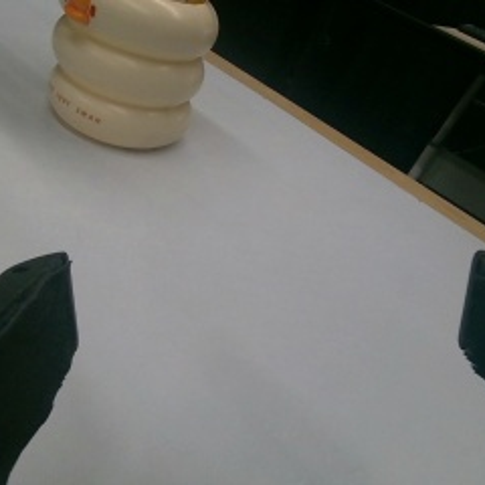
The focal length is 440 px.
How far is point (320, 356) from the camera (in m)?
0.219
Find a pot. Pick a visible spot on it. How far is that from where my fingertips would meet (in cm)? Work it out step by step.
Where the fingertips would meet: at (262, 268), depth ≈ 11.2 cm
Pot: at (130, 77), depth ≈ 26.8 cm
Ahead = object depth − fingertip depth = 26.8 − 11.2 = 15.6 cm
Right of the fingertips ≈ -6.8 cm
Down from the fingertips ≈ -10.7 cm
Straight-line distance = √(ahead² + right² + down²) = √(15.6² + (-6.8)² + (-10.7)²) = 20.1 cm
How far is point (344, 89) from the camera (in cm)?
162.2
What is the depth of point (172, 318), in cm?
20.6
